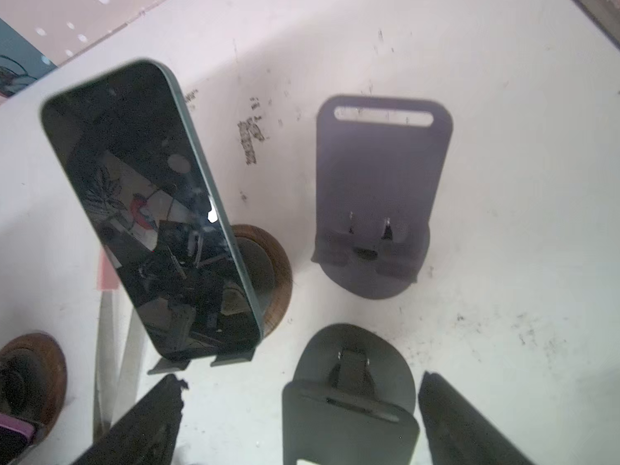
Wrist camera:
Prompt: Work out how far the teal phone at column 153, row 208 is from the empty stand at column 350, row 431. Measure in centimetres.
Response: 13.6 cm.

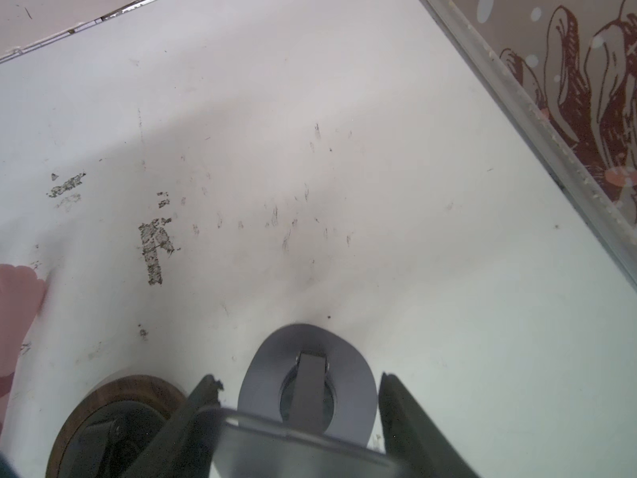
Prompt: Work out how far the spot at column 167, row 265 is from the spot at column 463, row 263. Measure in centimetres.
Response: 20.6 cm.

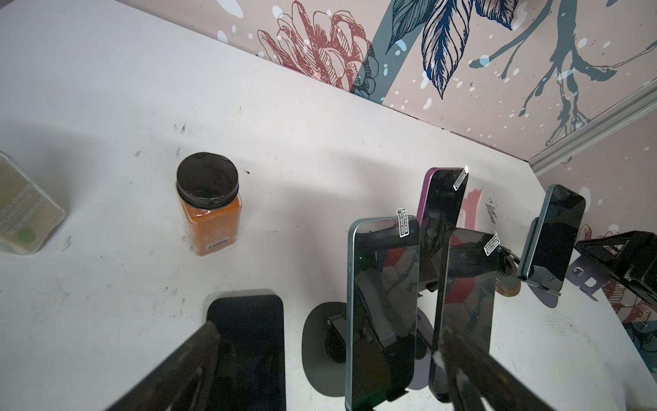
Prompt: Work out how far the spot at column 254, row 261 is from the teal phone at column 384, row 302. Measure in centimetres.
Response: 14.8 cm.

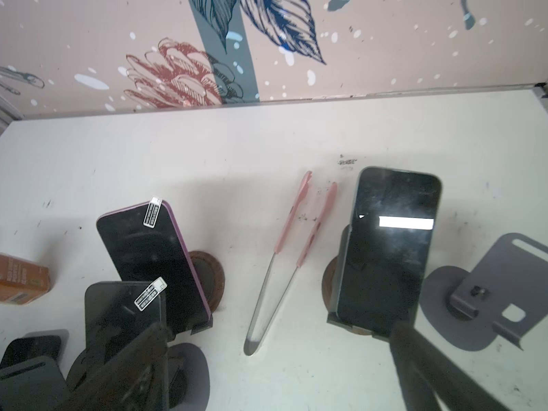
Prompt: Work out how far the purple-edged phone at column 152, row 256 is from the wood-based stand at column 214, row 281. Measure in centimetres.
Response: 9.5 cm.

